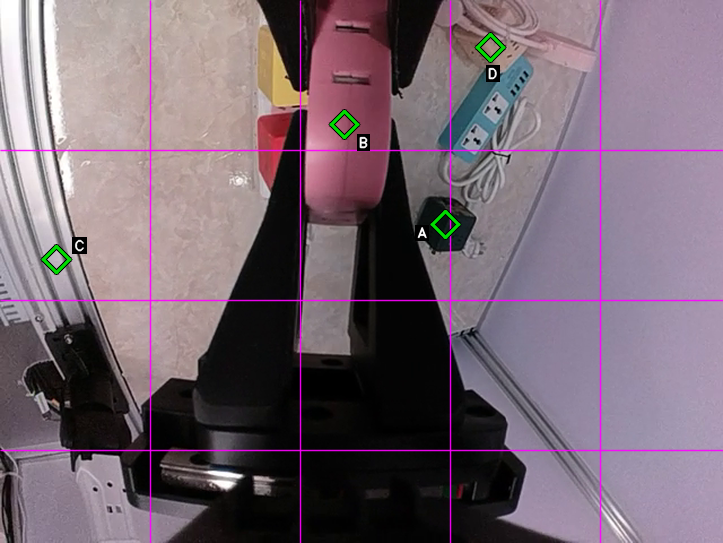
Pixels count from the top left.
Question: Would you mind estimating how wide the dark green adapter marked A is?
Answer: 7.6 centimetres

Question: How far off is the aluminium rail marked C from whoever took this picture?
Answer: 34.3 centimetres

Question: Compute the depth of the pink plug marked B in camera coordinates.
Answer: 7.2 centimetres

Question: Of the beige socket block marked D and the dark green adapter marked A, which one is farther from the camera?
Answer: The dark green adapter

